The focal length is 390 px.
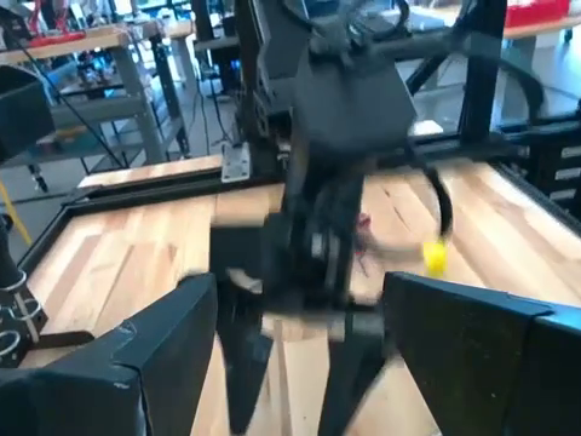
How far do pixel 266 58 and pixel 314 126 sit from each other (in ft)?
0.433

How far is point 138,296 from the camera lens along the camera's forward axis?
487 mm

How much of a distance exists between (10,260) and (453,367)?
1.213 ft

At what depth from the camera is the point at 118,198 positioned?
0.708 m

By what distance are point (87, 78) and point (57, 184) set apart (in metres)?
0.940

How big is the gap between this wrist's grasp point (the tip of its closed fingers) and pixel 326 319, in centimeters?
13.3

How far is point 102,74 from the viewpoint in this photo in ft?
7.984

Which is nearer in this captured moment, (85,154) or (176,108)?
(85,154)

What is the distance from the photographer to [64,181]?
2.910 meters

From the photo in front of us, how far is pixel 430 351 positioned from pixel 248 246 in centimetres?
13.6

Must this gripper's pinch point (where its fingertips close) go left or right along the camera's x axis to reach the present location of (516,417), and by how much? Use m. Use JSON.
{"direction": "right", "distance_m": 0.029}

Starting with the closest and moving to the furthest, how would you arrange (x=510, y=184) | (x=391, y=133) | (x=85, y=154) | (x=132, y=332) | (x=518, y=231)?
1. (x=132, y=332)
2. (x=391, y=133)
3. (x=518, y=231)
4. (x=510, y=184)
5. (x=85, y=154)

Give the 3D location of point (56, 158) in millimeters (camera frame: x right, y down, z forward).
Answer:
(-1480, -378, 2396)

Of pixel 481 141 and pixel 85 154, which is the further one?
pixel 85 154

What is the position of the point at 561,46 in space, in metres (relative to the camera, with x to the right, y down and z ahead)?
(2.487, -1.577, 3.713)

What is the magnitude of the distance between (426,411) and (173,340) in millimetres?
313

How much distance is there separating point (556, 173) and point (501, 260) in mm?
372

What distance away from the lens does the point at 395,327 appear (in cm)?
10.2

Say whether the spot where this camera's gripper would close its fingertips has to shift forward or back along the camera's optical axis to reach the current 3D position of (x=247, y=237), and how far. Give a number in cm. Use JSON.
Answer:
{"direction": "forward", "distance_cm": 9.9}

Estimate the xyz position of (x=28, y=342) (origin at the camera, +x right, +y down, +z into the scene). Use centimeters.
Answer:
(-28.4, 13.4, 40.6)

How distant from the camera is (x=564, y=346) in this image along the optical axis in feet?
0.183

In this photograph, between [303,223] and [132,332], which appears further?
[303,223]

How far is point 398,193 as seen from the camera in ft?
2.032

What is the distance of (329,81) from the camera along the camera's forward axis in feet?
0.667

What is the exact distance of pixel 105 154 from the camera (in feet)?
8.751

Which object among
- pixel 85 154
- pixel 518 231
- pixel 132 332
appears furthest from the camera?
pixel 85 154

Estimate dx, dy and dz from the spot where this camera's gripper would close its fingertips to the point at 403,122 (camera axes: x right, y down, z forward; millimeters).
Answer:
(50, -67, 85)
